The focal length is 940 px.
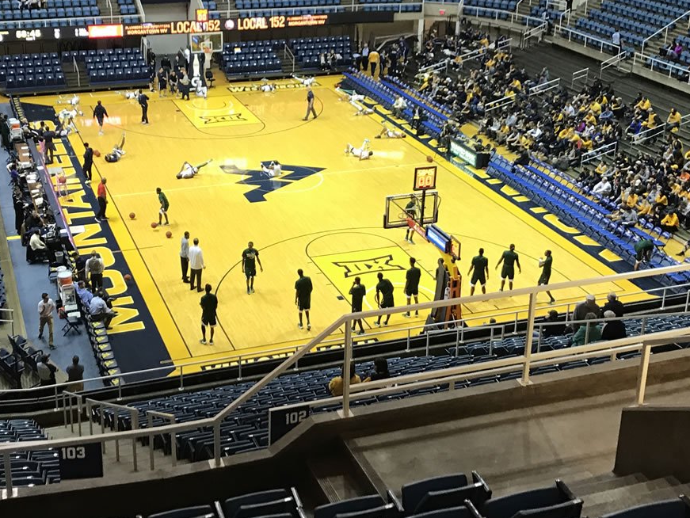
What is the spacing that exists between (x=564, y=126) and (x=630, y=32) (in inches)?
259

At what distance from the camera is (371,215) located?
24.2 m

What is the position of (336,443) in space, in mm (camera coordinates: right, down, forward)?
(-76, 1447, 7602)

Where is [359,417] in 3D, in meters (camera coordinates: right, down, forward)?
(0.10, 1.23, 7.53)

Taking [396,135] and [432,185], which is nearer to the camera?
[432,185]

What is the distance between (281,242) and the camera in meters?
22.3

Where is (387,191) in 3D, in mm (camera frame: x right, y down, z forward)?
(1157, -1861, 25838)

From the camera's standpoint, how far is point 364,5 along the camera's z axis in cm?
3868

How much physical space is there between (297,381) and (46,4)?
26296 millimetres

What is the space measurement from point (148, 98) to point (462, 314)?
59.4 feet

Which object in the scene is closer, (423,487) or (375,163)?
(423,487)

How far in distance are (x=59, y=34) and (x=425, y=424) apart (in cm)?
3034

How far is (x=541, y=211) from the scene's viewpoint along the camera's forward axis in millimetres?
25034

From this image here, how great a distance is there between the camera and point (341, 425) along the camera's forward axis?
296 inches

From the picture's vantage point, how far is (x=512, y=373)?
12282 mm

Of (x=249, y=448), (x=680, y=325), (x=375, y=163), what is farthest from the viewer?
(x=375, y=163)

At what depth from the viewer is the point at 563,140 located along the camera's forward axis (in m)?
27.7

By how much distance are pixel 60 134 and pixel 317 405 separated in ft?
78.6

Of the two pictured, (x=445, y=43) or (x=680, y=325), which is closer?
(x=680, y=325)

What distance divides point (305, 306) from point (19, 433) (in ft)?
24.9

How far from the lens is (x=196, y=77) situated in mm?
35009

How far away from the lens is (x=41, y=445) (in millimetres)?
6867

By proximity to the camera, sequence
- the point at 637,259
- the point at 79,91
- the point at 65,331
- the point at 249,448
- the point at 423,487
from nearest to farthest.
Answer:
the point at 423,487
the point at 249,448
the point at 65,331
the point at 637,259
the point at 79,91
